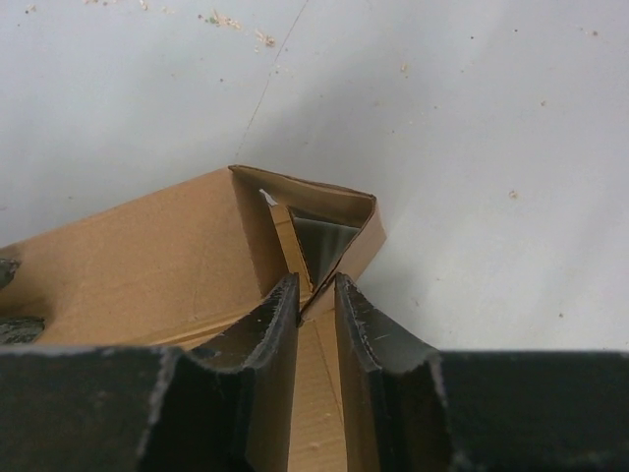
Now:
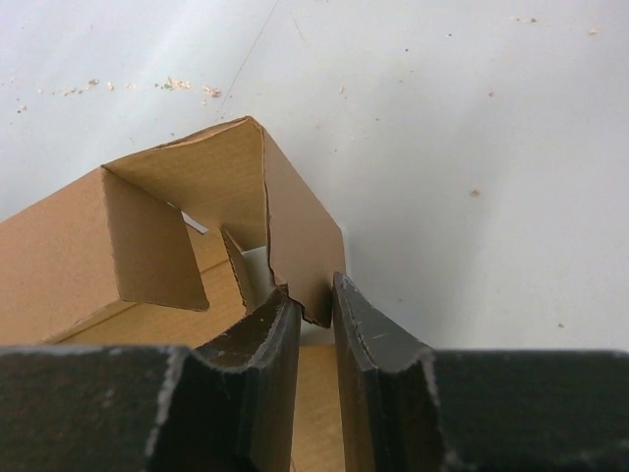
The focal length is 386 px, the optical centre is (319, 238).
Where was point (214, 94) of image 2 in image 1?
[268, 43]
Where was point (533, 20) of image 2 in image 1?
[594, 33]
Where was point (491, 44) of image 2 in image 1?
[553, 50]
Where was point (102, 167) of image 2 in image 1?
[229, 169]
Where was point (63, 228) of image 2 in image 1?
[195, 223]
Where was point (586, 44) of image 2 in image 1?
out of view
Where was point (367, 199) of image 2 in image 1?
[417, 186]
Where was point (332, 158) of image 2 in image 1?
[388, 140]
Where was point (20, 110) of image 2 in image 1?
[29, 10]
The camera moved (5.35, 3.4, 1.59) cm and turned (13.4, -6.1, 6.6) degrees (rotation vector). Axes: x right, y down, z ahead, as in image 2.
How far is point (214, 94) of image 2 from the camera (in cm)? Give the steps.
In image 1: (268, 43)
Lens distortion: small
Corrected for the turn = (268, 43) rotated by (-13.4, 6.1, -6.6) degrees = (297, 151)
Parallax in x = 297 - 214 = 83 px
Pixels from centre = 297 - 319 = -22 px
Depth = (focal length * move right - pixels from centre * move ahead) / parallax = (386 * 5.35 - (-22) * 1.59) / 83 = (2065.1 - (-34.98)) / 83 = 2100.08 / 83 = 25.3 cm
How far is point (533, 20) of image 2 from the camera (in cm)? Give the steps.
In image 1: (594, 33)
Lens distortion: small
Corrected for the turn = (594, 33) rotated by (-13.4, 6.1, -6.6) degrees = (608, 96)
Parallax in y = 96 - 20 = 76 px
Pixels from centre = 96 - 238 = -142 px
Depth = (focal length * move down - pixels from centre * move ahead) / parallax = (386 * 3.4 - (-142) * 1.59) / 76 = (1312.4 - (-225.78)) / 76 = 1538.18 / 76 = 20.2 cm
